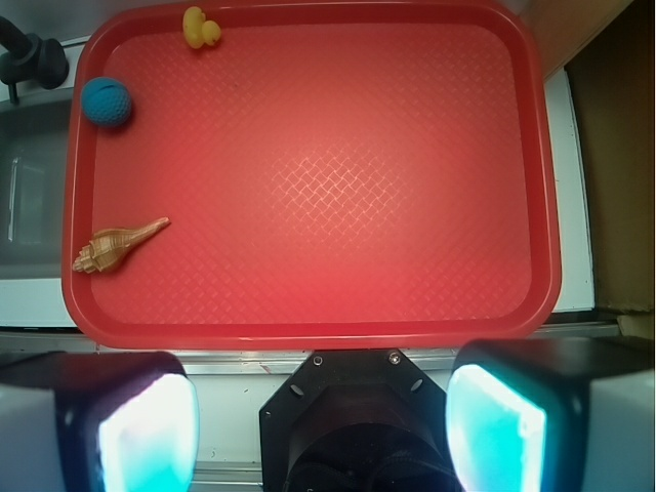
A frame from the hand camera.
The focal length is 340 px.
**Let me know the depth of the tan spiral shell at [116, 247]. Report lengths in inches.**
10.5 in.

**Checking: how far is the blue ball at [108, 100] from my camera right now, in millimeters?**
270 mm.

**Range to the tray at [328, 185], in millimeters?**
286 mm.

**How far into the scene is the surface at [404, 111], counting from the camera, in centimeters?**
28.9 cm.

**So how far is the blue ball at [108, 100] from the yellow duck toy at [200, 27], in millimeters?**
100 mm.

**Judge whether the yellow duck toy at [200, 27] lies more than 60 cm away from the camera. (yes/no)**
No.

